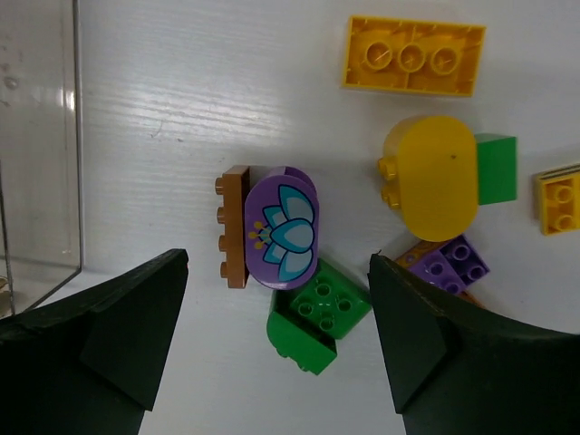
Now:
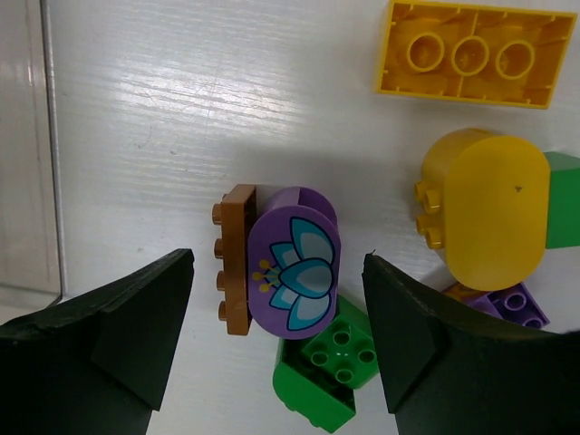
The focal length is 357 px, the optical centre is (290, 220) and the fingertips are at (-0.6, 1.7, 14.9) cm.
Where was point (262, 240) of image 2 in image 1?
[256, 205]
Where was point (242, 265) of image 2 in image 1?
[240, 228]
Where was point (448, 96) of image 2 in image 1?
[397, 88]
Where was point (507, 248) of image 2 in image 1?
[449, 205]
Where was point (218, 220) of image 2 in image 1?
[220, 190]
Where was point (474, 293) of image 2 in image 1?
[429, 248]
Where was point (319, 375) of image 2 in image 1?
[306, 325]
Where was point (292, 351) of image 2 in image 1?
[283, 303]
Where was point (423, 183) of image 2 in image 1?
[384, 159]
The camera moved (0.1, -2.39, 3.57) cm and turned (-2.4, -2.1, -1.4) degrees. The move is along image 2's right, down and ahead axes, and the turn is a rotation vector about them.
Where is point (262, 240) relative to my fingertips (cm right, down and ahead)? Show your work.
Match in image 1: (256, 205)
Lens distortion: small
With the camera's turn undone = (256, 205) rotated by (2.4, 2.1, 1.4) degrees = (270, 189)
Disparity in y = 189 - 240 = -51 px
Pixels from centre = 189 - 220 = -31 px
Depth = (focal length × move down - pixels from centre × move ahead) / disparity = (357 × (-2.39) - (-31) × 3.57) / (-51) = (-853.23 - (-110.67)) / (-51) = -742.56 / (-51) = 14.6 cm
Right of the camera = (x - centre x) × depth / focal length = (262 - 290) × 14.6 / 357 = -1.1 cm
Down from the camera = (y - centre y) × depth / focal length = (240 - 220) × 14.6 / 357 = 0.8 cm
From the fingertips = (right, down, depth) - fingertips = (-1.1, 0.8, 14.6) - (-0.6, 1.7, 14.9) = (-0.5, -0.9, -0.3) cm
Is that point where the fingertips would close? yes
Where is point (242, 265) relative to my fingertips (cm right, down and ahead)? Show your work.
Match in image 1: (240, 228)
Lens distortion: small
With the camera's turn undone = (240, 228) rotated by (2.4, 2.1, 1.4) degrees = (253, 212)
Disparity in y = 212 - 265 = -53 px
Pixels from centre = 212 - 220 = -8 px
Depth = (focal length × move down - pixels from centre × move ahead) / disparity = (357 × (-2.39) - (-8) × 3.57) / (-53) = (-853.23 - (-28.56)) / (-53) = -824.67 / (-53) = 15.6 cm
Right of the camera = (x - centre x) × depth / focal length = (242 - 290) × 15.6 / 357 = -2.1 cm
Down from the camera = (y - centre y) × depth / focal length = (265 - 220) × 15.6 / 357 = 2.0 cm
From the fingertips = (right, down, depth) - fingertips = (-2.1, 2.0, 15.6) - (-0.6, 1.7, 14.9) = (-1.5, 0.3, 0.7) cm
Is that point where the fingertips would close? yes
